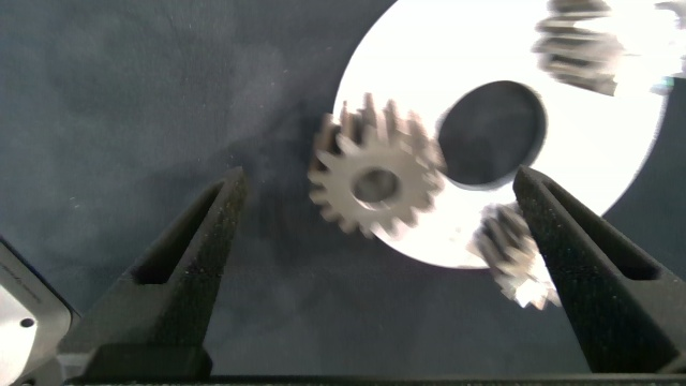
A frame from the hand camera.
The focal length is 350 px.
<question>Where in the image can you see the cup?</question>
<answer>I can't see the cup here.</answer>
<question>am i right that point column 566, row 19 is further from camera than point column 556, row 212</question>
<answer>Yep</answer>
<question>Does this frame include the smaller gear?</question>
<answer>Yep</answer>
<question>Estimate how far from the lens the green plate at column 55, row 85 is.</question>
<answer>No green plate in view, so I can't say.</answer>
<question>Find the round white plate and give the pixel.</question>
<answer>column 600, row 150</answer>
